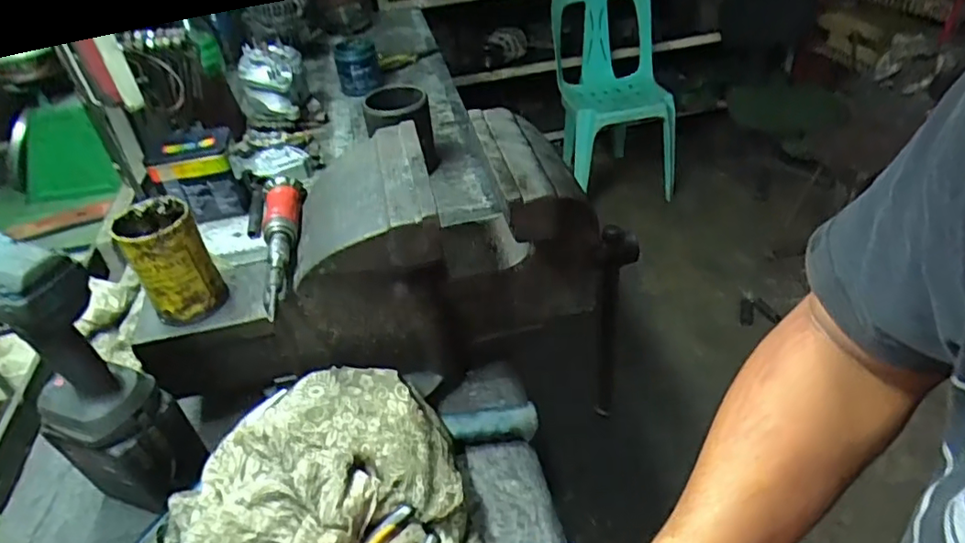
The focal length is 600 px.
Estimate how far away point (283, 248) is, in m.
0.628
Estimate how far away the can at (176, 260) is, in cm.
64.4
